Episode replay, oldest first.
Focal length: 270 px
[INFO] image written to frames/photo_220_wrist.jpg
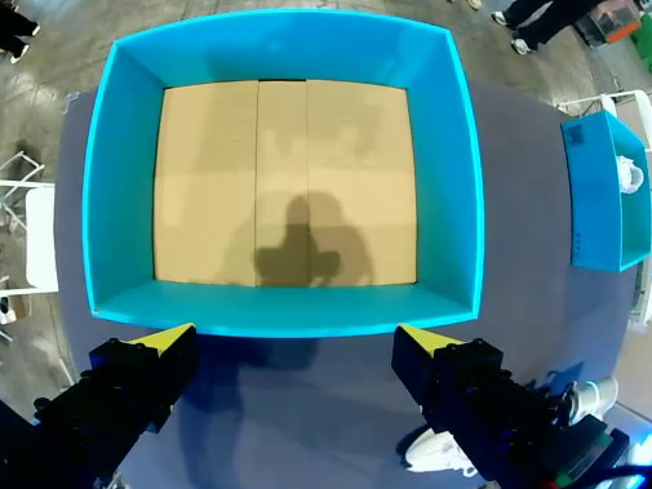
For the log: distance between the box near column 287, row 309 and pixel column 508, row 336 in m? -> 0.410 m
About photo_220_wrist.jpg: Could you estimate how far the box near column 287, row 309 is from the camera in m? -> 0.254 m
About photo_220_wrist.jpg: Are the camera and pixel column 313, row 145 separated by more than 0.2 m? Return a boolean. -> true
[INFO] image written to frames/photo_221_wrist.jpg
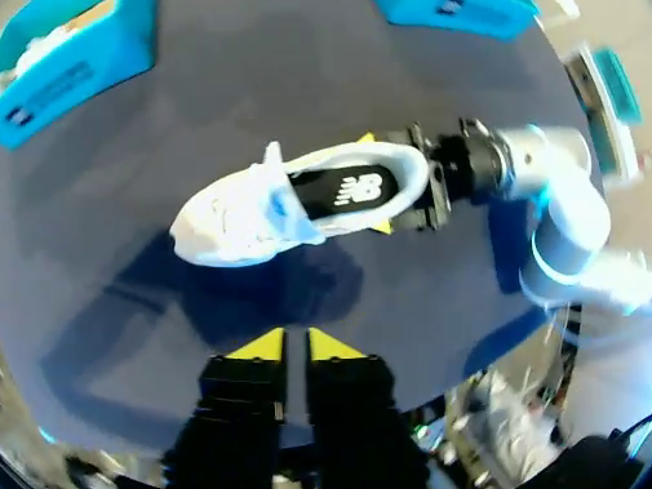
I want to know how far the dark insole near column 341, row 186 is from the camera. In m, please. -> 0.311 m
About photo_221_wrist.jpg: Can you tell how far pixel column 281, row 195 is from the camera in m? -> 0.177 m
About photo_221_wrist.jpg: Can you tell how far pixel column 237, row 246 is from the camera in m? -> 0.261 m
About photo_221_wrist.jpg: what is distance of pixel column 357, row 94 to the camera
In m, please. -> 0.349 m
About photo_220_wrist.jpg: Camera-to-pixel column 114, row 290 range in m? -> 0.223 m
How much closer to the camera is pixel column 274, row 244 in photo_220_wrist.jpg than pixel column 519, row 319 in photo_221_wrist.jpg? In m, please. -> 0.083 m
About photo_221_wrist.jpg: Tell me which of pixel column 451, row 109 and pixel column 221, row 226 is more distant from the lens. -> pixel column 451, row 109
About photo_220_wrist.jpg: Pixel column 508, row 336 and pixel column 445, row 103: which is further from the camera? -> pixel column 508, row 336
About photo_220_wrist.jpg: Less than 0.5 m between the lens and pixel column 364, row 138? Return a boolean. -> true
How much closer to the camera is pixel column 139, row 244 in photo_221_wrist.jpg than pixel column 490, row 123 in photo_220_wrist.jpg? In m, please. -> 0.055 m
